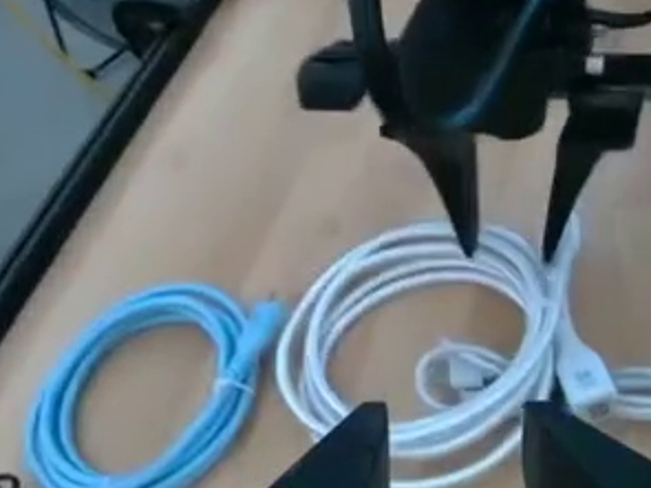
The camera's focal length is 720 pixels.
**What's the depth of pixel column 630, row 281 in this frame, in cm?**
Looks like 34.2 cm.

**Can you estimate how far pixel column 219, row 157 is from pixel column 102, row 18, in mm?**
Around 1933 mm, point to point.

